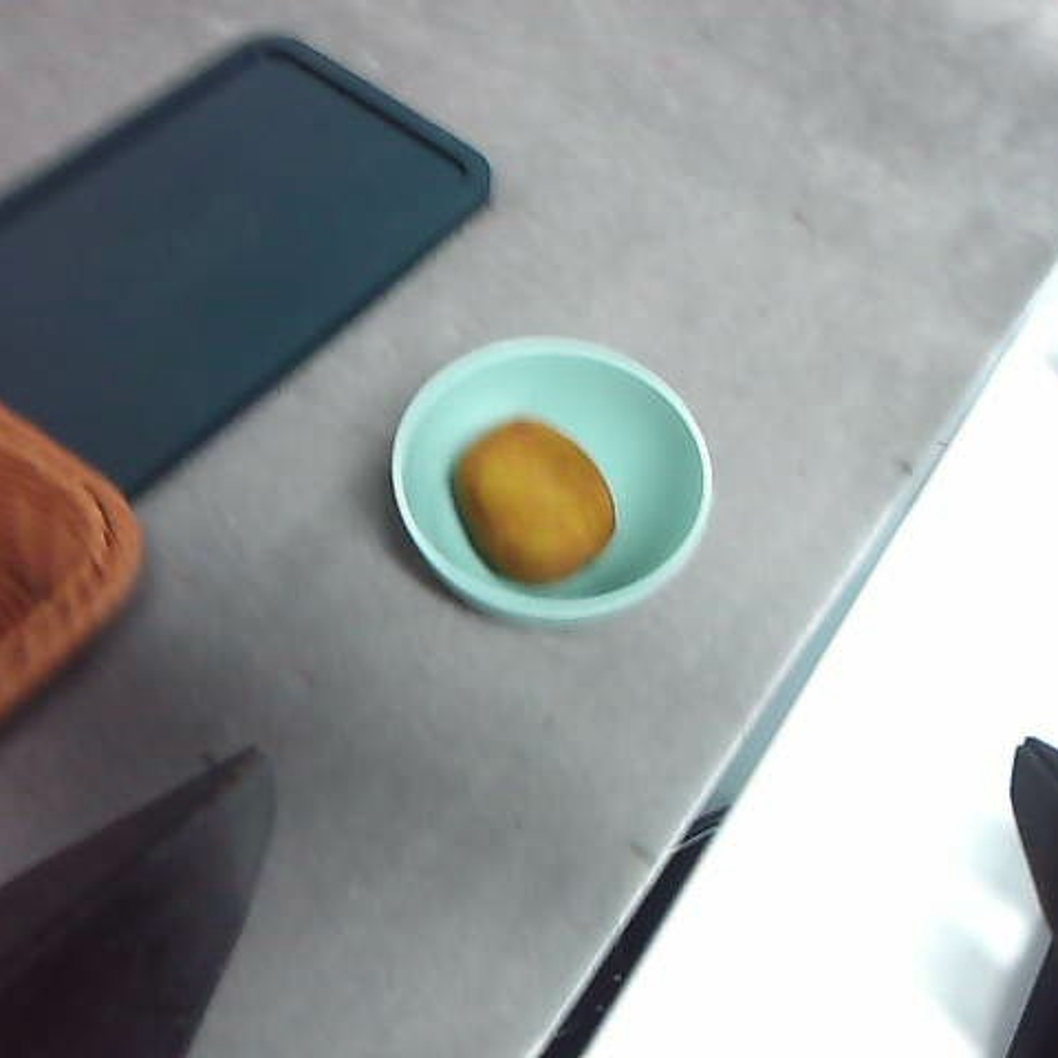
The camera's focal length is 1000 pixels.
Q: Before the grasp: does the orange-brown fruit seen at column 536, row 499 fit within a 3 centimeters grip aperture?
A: No
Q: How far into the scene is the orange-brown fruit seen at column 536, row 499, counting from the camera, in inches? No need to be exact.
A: Roughly 15 inches
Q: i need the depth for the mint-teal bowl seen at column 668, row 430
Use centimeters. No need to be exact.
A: Roughly 42 centimeters
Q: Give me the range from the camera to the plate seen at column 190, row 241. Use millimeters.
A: Roughly 468 millimeters
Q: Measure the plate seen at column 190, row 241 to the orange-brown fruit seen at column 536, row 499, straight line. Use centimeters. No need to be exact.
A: Roughly 22 centimeters
